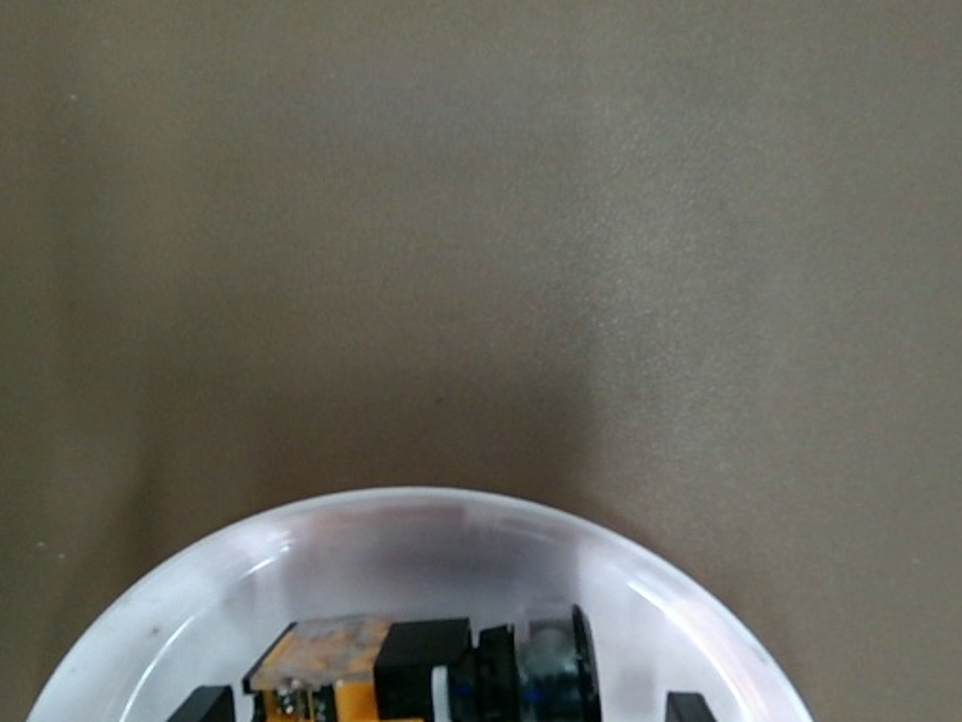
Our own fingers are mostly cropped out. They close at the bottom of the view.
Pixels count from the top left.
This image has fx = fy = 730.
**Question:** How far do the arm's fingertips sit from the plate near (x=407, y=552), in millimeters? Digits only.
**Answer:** 37

